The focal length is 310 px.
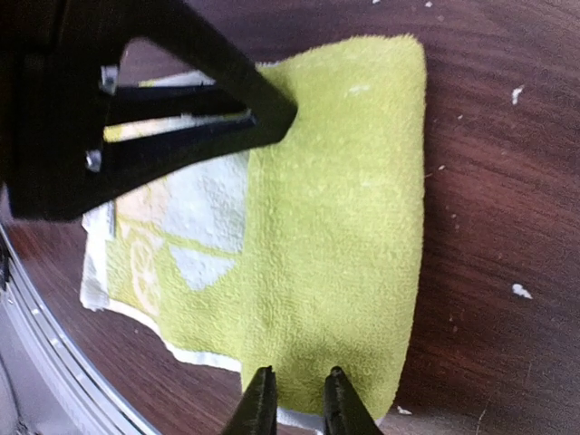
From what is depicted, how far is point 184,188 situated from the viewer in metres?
0.120

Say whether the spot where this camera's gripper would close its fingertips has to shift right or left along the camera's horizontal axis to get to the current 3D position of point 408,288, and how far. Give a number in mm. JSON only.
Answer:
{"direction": "right", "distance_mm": 31}

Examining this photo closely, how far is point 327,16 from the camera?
109 millimetres

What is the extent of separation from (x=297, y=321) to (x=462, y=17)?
0.125 metres

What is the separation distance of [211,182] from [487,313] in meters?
0.112

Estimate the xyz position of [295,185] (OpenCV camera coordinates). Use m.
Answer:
(0.000, -0.010, 0.098)

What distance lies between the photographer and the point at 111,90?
0.177ft

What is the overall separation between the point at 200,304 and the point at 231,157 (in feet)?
0.198

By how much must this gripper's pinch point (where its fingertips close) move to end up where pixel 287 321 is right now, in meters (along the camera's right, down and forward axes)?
(-0.004, -0.020, 0.004)

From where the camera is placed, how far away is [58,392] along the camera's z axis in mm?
243

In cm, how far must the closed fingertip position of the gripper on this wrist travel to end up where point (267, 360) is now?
1.3

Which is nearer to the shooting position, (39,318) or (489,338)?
(489,338)

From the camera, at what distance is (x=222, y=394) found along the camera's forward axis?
0.448 ft

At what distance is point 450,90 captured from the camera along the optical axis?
92 millimetres

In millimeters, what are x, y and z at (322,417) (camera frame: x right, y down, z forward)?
(9, 67, 87)

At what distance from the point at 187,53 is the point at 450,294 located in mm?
106

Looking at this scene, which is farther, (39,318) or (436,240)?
(39,318)

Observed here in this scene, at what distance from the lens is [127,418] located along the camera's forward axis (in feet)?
0.594

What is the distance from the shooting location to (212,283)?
4.59 inches

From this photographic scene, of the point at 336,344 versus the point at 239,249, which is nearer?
the point at 336,344

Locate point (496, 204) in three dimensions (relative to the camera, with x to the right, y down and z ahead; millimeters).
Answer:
(67, -4, 87)

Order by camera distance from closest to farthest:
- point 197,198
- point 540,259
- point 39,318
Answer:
1. point 540,259
2. point 197,198
3. point 39,318

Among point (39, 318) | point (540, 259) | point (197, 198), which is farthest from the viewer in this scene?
point (39, 318)

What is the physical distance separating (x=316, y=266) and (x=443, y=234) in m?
0.044

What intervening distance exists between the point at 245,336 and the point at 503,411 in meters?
0.106

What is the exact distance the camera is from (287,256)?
98 millimetres

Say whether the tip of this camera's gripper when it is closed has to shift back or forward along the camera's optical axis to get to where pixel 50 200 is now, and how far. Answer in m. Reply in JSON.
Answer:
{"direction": "back", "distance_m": 0.033}
